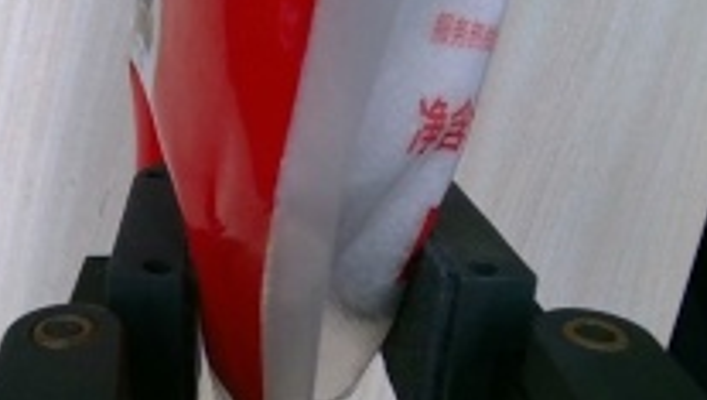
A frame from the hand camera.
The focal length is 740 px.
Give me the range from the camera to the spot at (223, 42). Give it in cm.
7.1 cm

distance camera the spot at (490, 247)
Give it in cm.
9.1 cm

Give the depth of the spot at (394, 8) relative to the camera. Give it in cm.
7.0 cm

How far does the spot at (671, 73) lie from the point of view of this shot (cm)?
24.5 cm

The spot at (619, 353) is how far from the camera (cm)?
7.9 cm

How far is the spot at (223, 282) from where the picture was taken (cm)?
8.0 cm

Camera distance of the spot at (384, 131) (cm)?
7.7 cm

